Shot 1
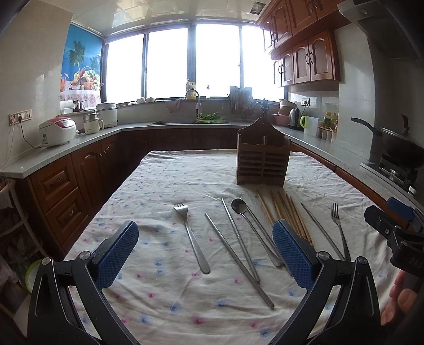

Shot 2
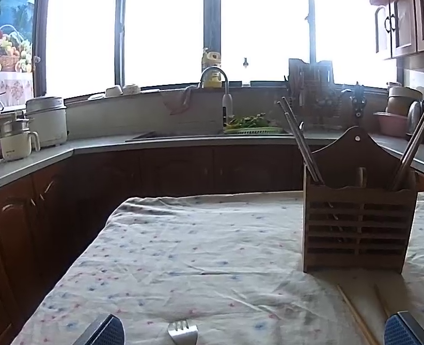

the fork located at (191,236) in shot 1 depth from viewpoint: 26.8 centimetres
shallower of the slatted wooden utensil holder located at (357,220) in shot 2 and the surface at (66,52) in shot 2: the slatted wooden utensil holder located at (357,220) in shot 2
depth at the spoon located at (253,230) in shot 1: 28.1 centimetres
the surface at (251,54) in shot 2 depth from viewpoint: 204.5 centimetres
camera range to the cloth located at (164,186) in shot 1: 43.8 centimetres
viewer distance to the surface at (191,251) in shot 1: 23.6 centimetres
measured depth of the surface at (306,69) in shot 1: 97.5 centimetres
